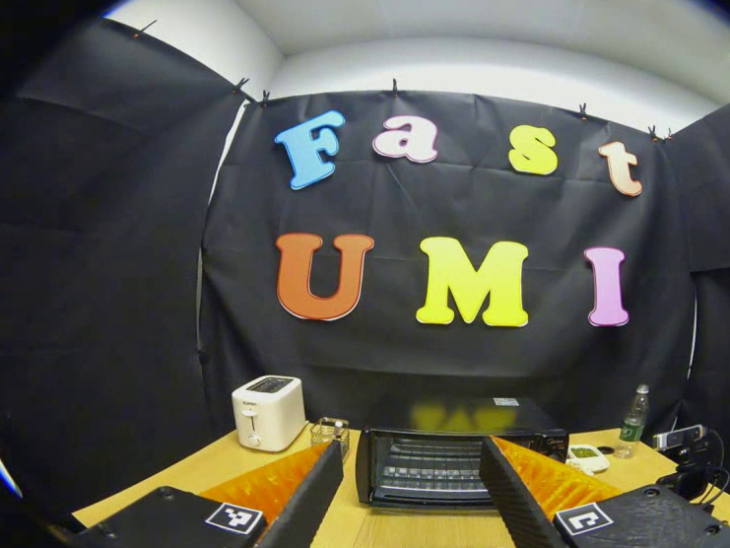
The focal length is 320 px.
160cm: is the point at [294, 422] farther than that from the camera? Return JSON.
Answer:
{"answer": false}
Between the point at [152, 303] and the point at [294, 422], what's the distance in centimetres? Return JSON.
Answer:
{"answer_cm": 53.0}
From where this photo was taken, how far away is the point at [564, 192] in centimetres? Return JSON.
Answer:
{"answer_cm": 82.4}
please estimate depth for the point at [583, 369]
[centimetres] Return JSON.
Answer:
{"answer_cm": 71.1}
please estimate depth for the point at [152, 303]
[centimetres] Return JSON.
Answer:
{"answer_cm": 72.5}
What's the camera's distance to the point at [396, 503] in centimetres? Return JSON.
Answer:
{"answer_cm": 36.2}
